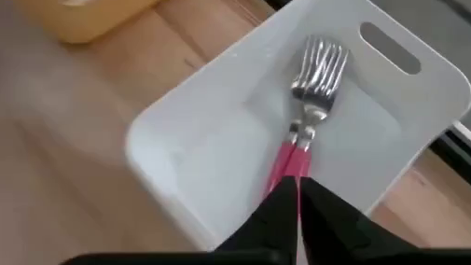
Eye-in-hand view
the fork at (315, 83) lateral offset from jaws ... Right by 27 mm
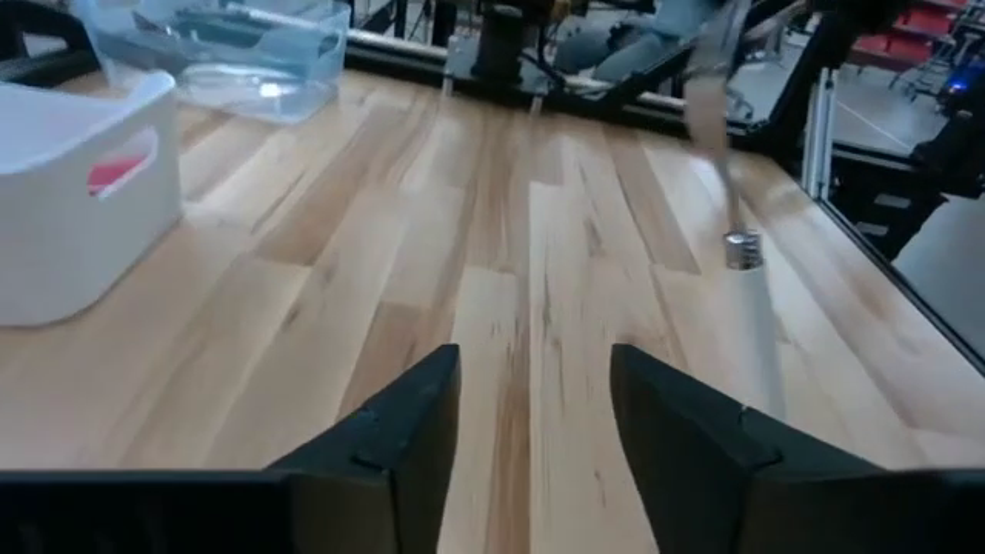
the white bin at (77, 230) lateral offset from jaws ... Left by 199 mm
